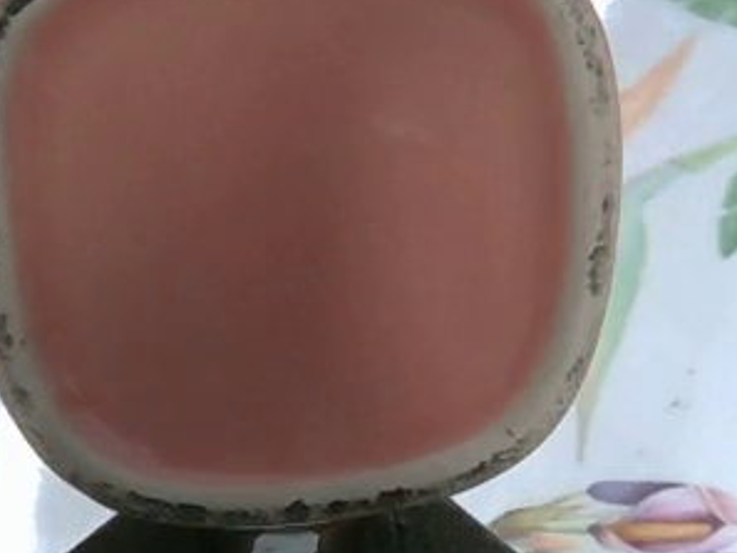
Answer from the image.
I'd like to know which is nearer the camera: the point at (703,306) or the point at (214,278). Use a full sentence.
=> Measured from the camera, the closer of the point at (703,306) and the point at (214,278) is the point at (214,278).
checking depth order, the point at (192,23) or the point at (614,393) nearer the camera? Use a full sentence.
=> Of the point at (614,393) and the point at (192,23), the one nearer the lens is the point at (192,23).
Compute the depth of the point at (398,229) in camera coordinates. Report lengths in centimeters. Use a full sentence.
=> The picture puts the point at (398,229) at a depth of 7.8cm.
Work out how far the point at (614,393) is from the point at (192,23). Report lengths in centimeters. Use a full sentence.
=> The vector from the point at (614,393) to the point at (192,23) has a length of 15.7cm.
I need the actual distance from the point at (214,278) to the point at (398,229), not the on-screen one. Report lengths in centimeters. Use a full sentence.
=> The distance separating the point at (214,278) and the point at (398,229) is roughly 1.4cm.
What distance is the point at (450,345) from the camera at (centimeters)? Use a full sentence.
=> The distance between the lens and the point at (450,345) is 8.3cm.
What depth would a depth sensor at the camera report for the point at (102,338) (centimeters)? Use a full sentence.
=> Relative to the camera, the point at (102,338) sits at a depth of 7.4cm.
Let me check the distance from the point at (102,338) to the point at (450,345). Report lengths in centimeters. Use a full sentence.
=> The straight-line distance between the point at (102,338) and the point at (450,345) is 2.6cm.
